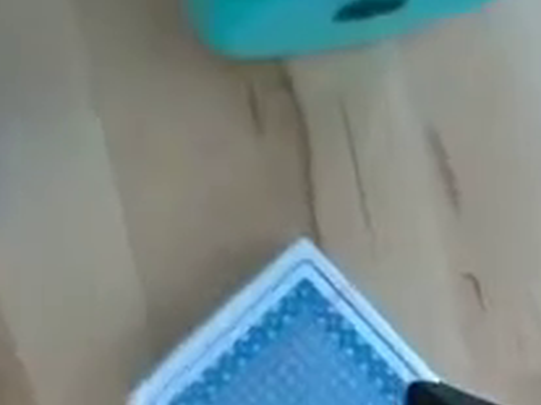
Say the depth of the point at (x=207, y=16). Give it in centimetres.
Approx. 22.2 cm
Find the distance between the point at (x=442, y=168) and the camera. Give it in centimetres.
Approx. 26.5 cm
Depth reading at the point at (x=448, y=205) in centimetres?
Approx. 26.4 cm
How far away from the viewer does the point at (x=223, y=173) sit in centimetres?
Approx. 25.3 cm
